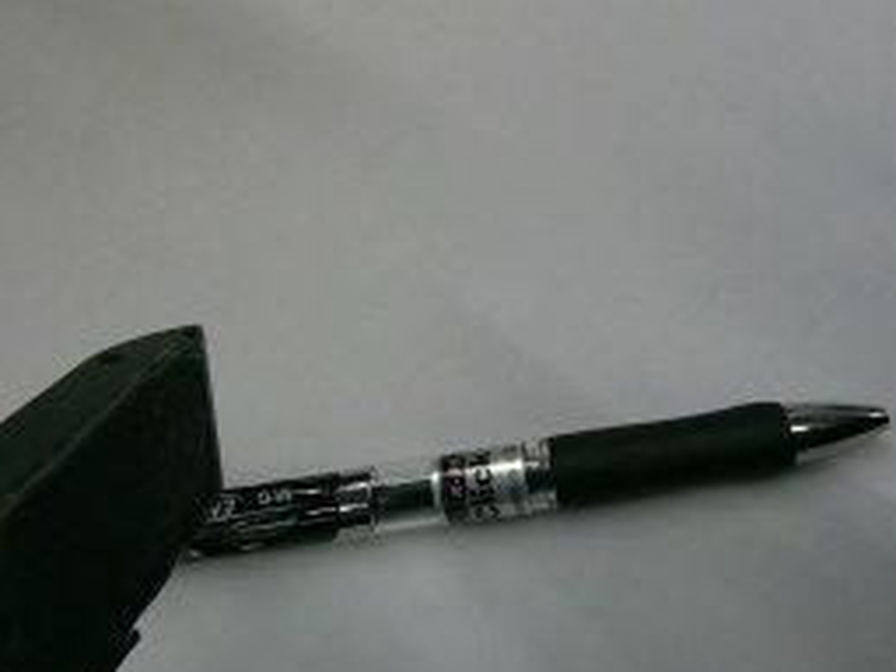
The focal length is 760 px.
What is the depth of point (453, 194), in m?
0.17
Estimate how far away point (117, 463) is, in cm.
7.1
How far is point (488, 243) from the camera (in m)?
0.16
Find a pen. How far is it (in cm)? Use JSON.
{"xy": [610, 463], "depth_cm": 12.3}
